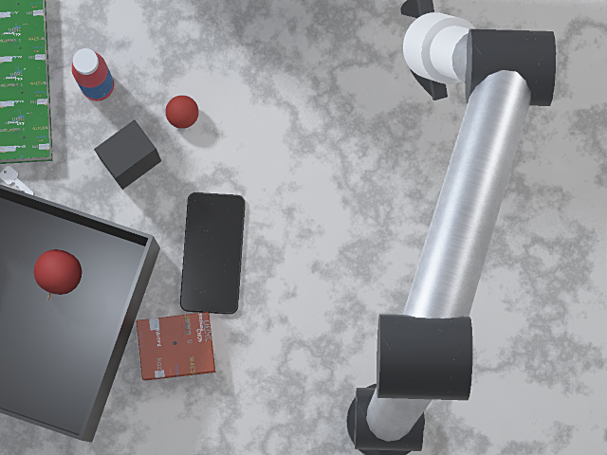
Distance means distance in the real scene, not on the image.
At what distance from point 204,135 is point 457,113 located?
327 millimetres

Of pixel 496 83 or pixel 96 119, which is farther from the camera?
pixel 96 119

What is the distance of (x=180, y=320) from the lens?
7.509 ft

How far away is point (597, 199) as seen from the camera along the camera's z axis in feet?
7.683

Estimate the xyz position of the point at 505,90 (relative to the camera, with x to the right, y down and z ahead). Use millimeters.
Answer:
(190, -129, 1726)

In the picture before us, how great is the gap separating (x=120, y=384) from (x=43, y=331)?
12.0 cm

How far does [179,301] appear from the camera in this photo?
232.2cm

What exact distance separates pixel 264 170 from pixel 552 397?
467mm

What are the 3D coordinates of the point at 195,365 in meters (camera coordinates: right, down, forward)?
(-0.134, 0.172, 2.281)

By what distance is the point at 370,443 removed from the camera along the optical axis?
7.141 ft

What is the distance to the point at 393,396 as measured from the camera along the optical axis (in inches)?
63.09

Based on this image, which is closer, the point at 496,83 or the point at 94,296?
the point at 496,83

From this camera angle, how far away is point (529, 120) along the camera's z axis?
7.728 ft

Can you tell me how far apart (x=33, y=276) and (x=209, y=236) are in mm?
228

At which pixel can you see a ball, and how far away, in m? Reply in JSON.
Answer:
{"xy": [182, 112], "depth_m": 2.312}

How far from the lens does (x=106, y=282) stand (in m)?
2.322

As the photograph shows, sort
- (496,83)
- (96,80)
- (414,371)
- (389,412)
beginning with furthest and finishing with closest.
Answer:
1. (96,80)
2. (389,412)
3. (496,83)
4. (414,371)

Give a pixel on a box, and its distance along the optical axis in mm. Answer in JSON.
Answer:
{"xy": [175, 346], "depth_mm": 2284}

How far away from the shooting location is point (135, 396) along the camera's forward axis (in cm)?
230.5
